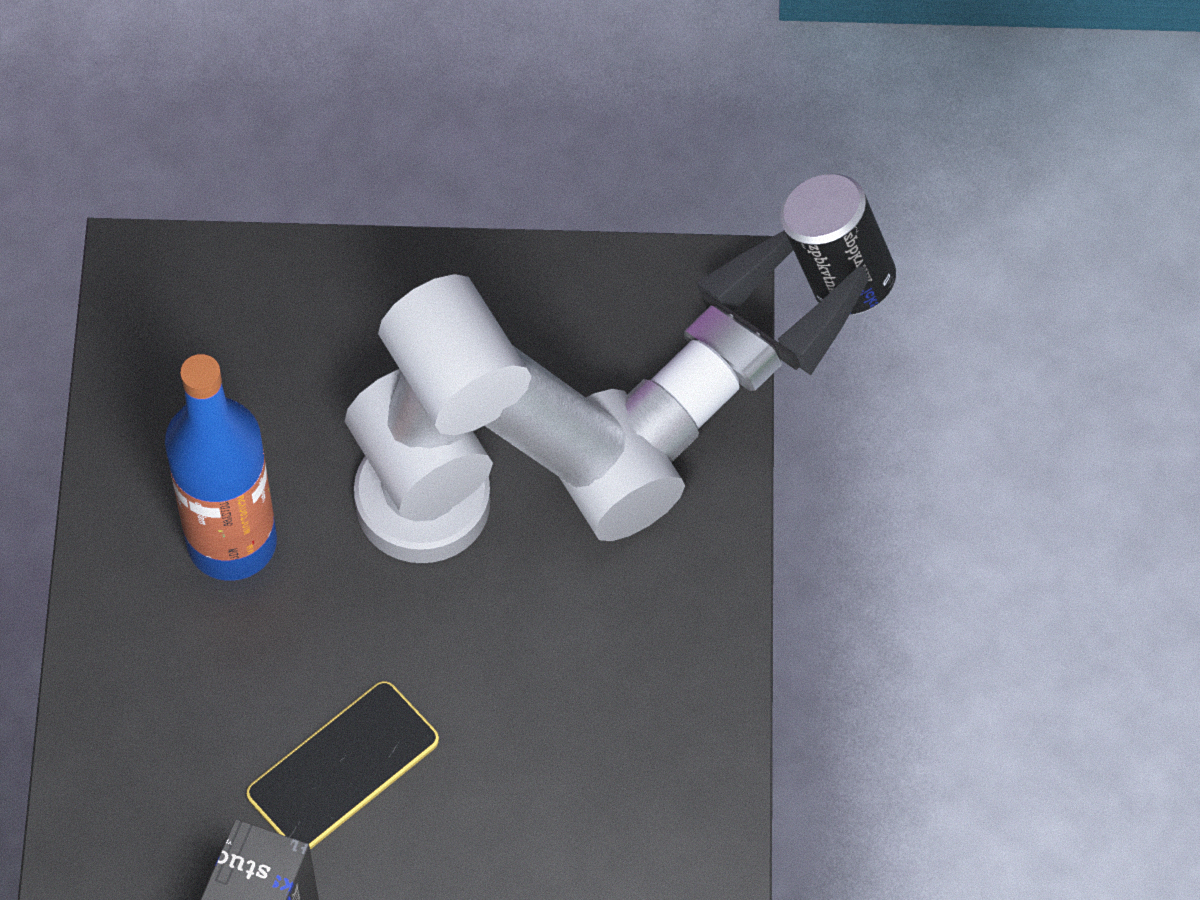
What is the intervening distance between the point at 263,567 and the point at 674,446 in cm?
35.9

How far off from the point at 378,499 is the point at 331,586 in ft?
0.27

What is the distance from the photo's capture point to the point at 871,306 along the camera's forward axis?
10.264 feet

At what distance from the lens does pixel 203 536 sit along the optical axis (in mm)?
2996

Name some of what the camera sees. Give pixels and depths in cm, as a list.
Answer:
- phone (343, 765): 298.3 cm
- can (837, 238): 305.3 cm

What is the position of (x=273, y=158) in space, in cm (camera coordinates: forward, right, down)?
(406.7, -36.2, -32.3)

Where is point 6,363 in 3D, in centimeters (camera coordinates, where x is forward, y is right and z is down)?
(394.8, -63.8, -9.3)

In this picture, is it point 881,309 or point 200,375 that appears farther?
point 881,309

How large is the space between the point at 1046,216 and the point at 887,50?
0.27 m

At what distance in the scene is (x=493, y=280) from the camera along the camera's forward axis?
3197mm

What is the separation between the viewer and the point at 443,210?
13.252 feet

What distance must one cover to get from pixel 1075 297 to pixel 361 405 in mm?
1251

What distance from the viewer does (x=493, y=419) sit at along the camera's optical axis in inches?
114.96

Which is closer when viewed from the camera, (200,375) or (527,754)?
(200,375)

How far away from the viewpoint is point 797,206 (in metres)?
3.08

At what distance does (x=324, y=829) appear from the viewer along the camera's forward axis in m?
2.96

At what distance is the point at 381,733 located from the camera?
299.6cm

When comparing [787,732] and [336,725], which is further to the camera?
[787,732]
